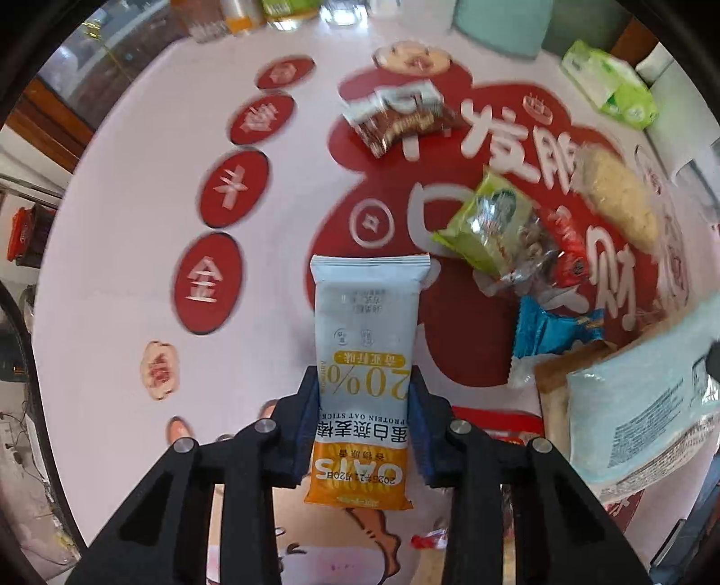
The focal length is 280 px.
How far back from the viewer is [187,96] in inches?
7.30

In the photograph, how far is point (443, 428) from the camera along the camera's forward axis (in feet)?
0.257

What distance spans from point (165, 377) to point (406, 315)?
0.150 meters

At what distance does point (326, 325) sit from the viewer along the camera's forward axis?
11.0cm

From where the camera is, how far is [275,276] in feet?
0.486

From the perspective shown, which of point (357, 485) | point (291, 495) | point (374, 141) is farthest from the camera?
point (374, 141)

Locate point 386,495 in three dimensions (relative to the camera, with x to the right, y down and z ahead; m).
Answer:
(0.011, 0.075, 0.090)

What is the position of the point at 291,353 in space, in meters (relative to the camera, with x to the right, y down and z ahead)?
(-0.035, 0.025, 0.141)

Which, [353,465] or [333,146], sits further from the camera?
[333,146]

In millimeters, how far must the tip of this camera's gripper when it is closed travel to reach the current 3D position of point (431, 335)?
44

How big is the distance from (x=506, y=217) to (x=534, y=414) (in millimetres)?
110

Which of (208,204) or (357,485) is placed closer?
(357,485)

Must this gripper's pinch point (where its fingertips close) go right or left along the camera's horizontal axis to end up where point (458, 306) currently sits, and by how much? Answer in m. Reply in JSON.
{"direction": "right", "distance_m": 0.054}

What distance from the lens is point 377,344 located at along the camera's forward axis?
10.5cm

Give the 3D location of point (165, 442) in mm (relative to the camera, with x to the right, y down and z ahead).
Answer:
(-126, 90, 132)

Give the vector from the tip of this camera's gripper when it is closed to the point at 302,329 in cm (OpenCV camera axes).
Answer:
(-2.9, -2.2, 1.2)

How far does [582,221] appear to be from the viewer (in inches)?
5.93

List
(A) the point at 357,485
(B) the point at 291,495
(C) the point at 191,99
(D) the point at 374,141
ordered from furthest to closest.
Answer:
(C) the point at 191,99, (D) the point at 374,141, (B) the point at 291,495, (A) the point at 357,485

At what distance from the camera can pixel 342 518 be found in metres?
0.123

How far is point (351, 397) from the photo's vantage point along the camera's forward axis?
0.103 meters

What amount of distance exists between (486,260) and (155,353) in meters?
0.202

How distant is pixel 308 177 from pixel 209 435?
0.168 metres

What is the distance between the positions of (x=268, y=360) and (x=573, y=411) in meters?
0.171

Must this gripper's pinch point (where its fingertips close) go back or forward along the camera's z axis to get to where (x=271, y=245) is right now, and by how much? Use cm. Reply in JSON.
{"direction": "forward", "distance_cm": 2.1}

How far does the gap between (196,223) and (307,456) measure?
0.520ft

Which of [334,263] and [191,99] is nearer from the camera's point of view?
[334,263]

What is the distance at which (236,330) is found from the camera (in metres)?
0.144
